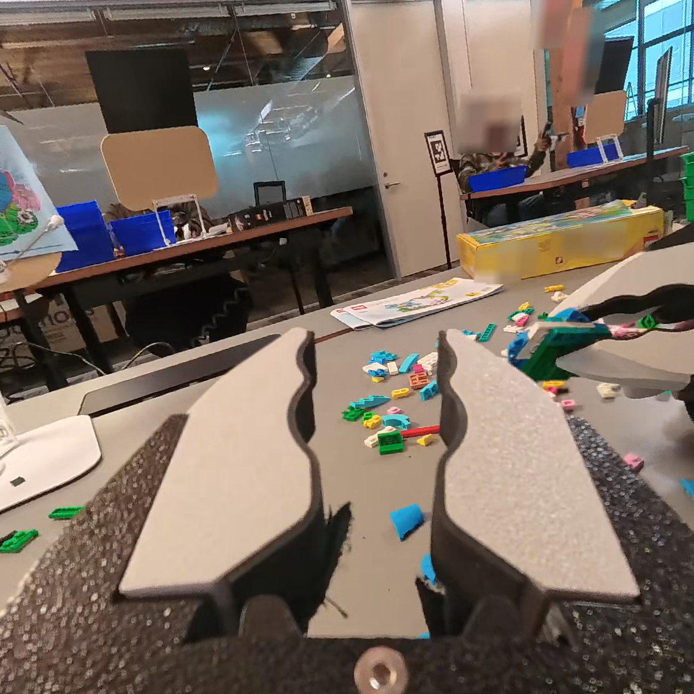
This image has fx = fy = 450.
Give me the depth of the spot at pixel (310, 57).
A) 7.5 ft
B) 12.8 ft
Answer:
B)
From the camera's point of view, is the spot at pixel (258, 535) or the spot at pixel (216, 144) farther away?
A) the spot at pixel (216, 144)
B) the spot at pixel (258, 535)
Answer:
A)
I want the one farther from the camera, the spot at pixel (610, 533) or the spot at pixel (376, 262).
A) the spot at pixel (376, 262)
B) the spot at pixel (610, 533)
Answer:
A)
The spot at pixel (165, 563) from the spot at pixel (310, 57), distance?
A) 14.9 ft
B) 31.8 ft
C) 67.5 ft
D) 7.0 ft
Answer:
A)
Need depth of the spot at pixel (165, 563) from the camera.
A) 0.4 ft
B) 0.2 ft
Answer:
B)
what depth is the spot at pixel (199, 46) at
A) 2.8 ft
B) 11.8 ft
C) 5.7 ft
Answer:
B)
